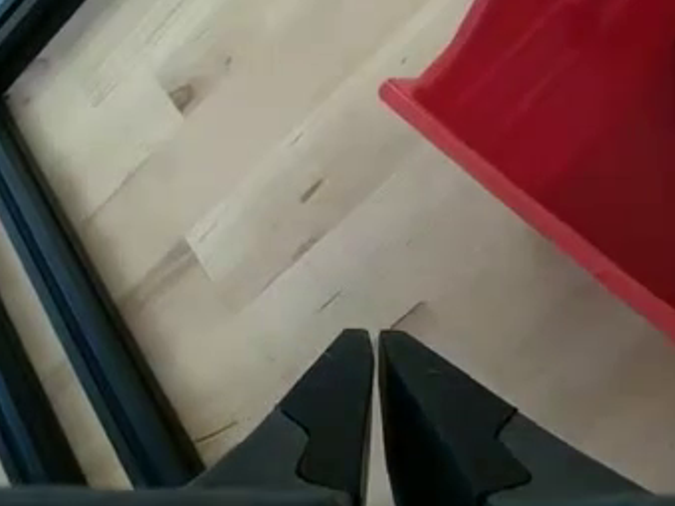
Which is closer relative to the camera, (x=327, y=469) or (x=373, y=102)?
(x=327, y=469)

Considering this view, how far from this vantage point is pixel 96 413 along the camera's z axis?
0.881 feet

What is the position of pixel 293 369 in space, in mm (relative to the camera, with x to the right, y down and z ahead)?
(-18, 46, 257)

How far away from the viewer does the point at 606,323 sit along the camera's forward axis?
0.702 ft

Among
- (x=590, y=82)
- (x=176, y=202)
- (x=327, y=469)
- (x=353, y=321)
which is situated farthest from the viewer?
(x=176, y=202)

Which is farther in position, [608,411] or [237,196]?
[237,196]

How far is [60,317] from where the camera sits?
0.287 m

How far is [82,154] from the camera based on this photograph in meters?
0.323

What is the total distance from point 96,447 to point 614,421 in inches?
8.47

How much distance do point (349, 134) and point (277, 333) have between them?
0.282 feet

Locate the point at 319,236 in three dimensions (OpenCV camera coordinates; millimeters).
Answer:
(-7, -7, 261)

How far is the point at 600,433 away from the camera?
0.210 m

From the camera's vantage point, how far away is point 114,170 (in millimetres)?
312

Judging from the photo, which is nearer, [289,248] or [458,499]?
[458,499]

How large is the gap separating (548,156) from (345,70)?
0.096m

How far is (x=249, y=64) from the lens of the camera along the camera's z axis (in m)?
0.290

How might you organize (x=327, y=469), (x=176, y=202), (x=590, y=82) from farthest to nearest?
(x=176, y=202) > (x=590, y=82) > (x=327, y=469)

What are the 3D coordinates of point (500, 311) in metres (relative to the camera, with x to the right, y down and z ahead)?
(0.057, 0.021, 0.228)

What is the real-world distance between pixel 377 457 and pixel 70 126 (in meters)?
0.228

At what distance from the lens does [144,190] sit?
11.91 inches

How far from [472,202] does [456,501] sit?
7.09 inches

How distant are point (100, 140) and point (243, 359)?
5.47 inches

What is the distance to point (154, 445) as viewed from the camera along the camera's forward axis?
0.862 feet
